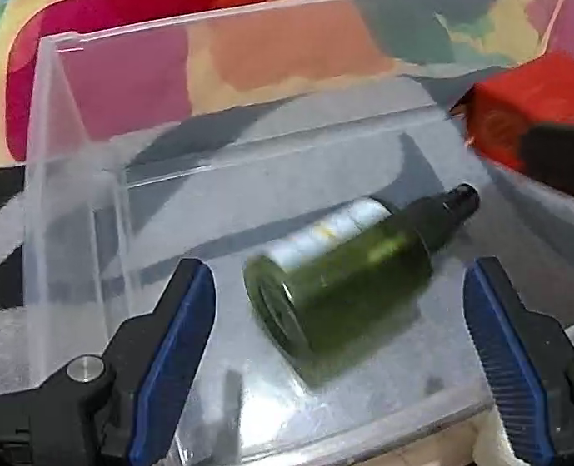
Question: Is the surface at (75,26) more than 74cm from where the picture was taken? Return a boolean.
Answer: False

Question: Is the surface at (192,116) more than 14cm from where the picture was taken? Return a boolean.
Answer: True

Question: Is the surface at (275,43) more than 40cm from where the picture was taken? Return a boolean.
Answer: False

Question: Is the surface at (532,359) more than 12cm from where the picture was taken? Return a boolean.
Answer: False

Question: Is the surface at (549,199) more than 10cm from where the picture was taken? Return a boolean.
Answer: True

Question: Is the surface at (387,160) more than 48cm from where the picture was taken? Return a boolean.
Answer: False

